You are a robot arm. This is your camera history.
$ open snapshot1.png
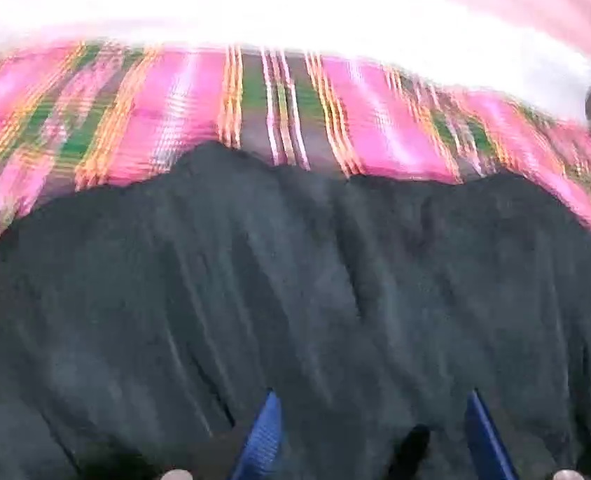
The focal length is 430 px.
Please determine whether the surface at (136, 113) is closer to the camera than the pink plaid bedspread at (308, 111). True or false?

true

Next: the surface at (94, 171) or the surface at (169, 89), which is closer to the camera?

the surface at (94, 171)

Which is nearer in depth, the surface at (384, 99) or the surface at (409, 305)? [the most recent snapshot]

the surface at (409, 305)

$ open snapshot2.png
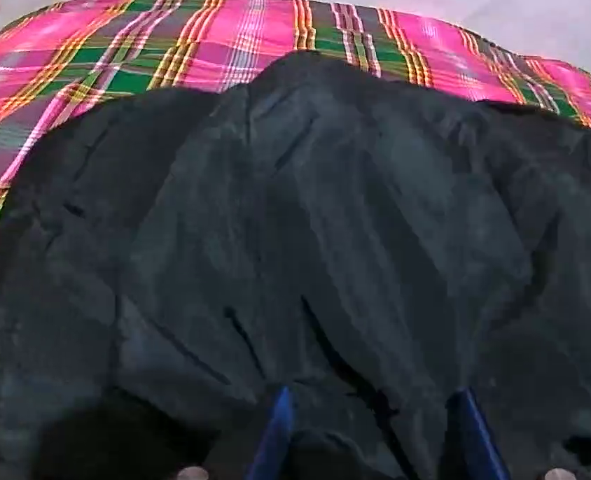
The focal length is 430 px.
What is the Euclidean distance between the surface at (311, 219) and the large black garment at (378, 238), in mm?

21 mm

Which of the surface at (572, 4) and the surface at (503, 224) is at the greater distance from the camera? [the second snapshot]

the surface at (572, 4)

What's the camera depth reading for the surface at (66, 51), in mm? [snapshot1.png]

603 mm

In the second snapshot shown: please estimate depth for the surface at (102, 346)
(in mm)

114 mm

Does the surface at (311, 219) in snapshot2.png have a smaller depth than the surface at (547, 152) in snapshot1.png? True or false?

true

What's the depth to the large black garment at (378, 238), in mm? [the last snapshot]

127 mm

